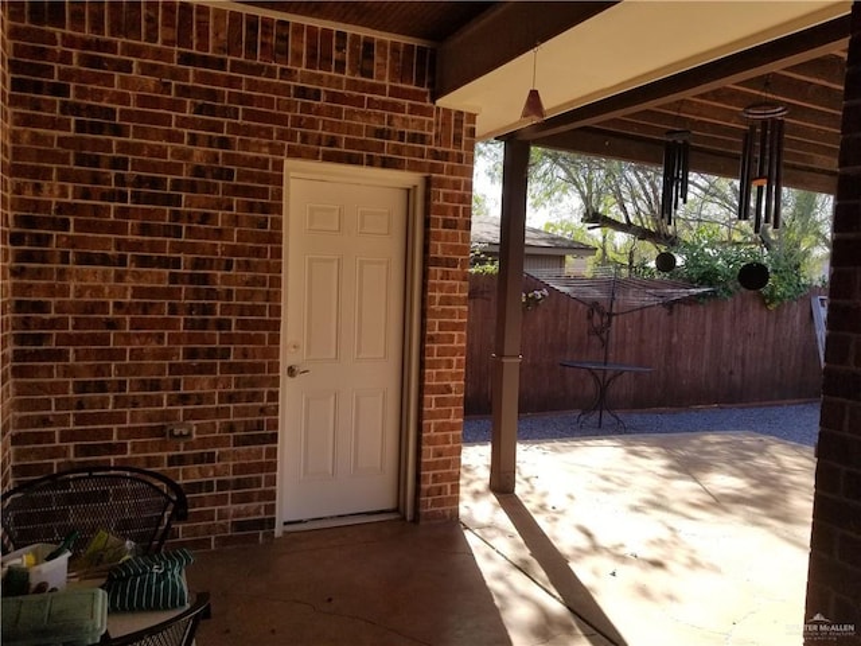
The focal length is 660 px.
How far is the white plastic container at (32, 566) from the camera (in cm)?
167.7
